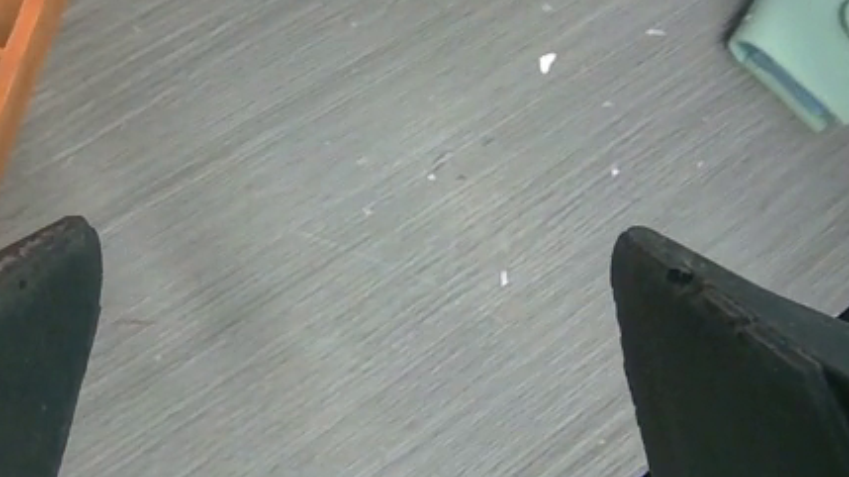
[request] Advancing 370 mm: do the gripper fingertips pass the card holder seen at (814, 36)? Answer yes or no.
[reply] yes
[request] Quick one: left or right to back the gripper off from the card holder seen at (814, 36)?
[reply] left
